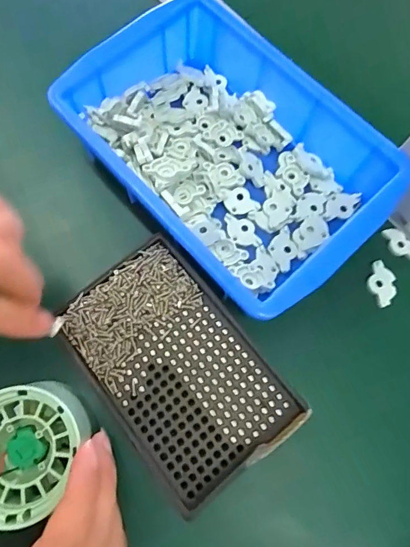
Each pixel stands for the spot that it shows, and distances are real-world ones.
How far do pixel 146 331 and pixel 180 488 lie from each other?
8.8 cm

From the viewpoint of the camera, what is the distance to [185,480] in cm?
26.0

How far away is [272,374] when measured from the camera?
0.275m

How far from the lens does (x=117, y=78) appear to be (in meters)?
0.290

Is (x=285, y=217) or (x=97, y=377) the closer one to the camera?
(x=97, y=377)

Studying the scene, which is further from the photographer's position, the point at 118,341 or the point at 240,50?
the point at 240,50

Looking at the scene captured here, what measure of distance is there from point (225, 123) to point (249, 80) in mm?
39

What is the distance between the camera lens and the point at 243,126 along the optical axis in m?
0.311

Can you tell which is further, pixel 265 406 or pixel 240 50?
pixel 240 50

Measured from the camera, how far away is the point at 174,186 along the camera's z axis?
11.56 inches

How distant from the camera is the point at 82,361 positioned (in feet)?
0.873

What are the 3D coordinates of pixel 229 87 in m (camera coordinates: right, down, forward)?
(0.020, -0.145, 0.329)

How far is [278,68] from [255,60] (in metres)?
0.020

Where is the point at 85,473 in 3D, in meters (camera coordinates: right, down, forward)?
(-0.057, 0.094, 0.216)

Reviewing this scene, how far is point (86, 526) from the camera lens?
0.701 ft

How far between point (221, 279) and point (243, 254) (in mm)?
52

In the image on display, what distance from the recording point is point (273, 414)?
10.63 inches

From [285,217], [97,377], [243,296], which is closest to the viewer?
[243,296]

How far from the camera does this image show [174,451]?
26.3cm

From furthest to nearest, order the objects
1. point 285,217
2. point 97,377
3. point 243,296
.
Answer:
point 285,217, point 97,377, point 243,296

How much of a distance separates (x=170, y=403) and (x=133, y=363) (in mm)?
32

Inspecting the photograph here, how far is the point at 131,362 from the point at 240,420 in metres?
0.073

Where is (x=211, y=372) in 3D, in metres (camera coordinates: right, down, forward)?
(0.003, 0.059, 0.273)
